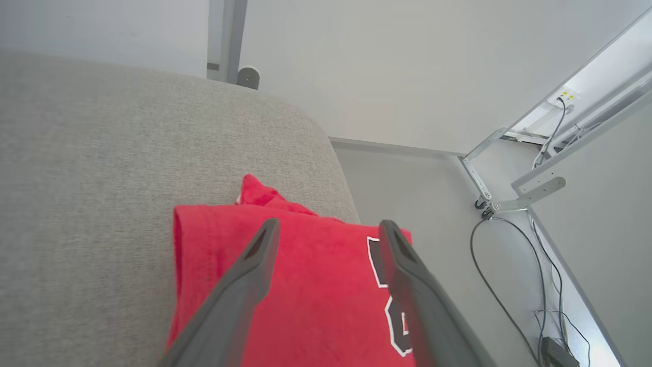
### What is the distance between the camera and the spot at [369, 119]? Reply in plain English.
75.3 cm or so.

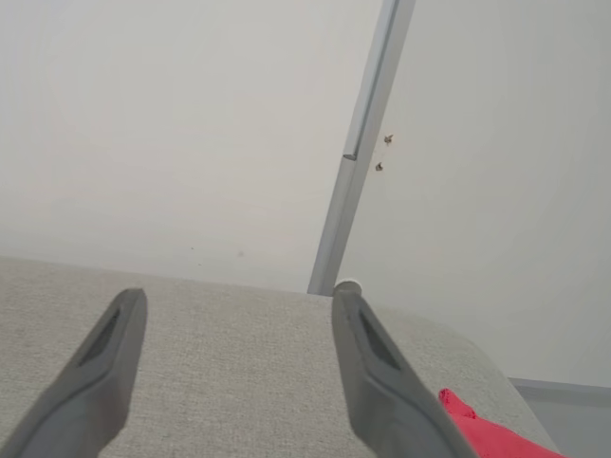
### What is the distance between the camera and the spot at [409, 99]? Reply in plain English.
62.9 cm or so.

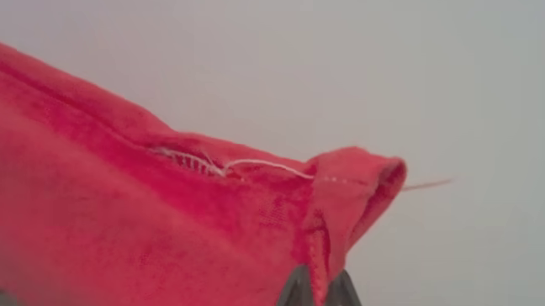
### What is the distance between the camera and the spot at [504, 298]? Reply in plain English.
28.0 cm or so.

